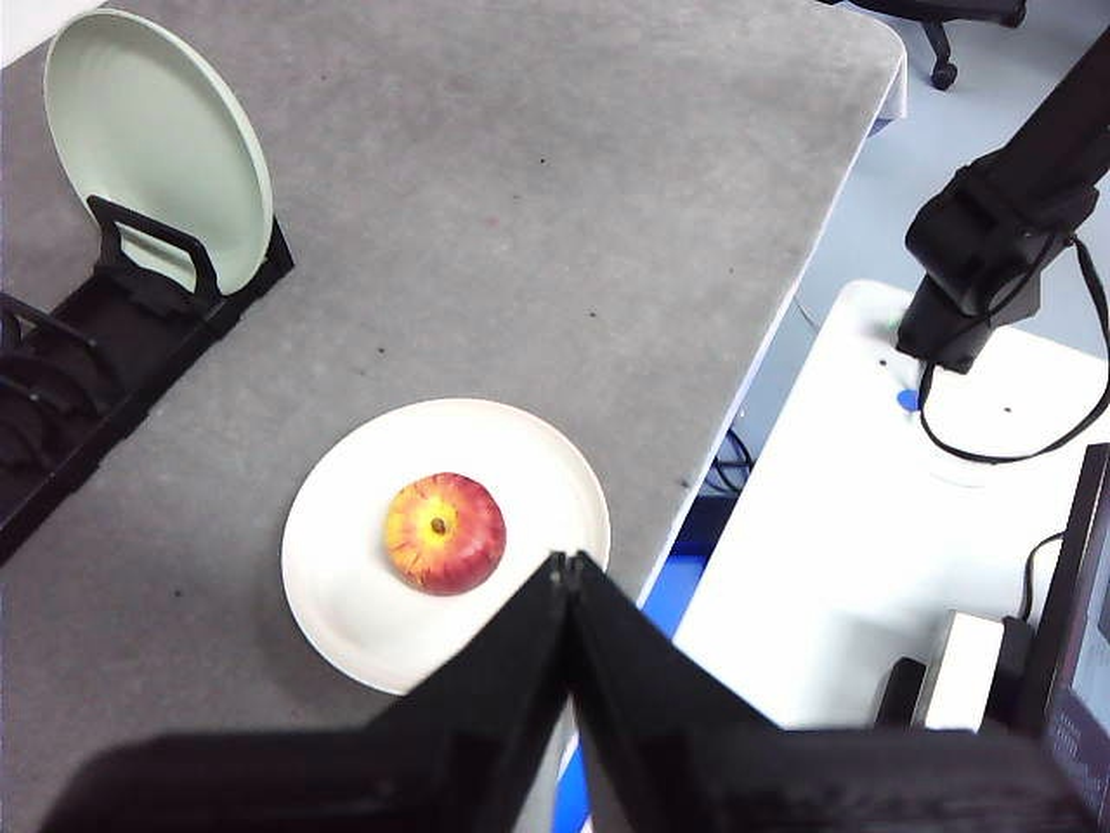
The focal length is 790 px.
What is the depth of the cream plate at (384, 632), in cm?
48.6
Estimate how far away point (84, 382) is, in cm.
54.1
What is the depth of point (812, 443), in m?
0.553
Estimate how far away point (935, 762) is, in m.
0.054
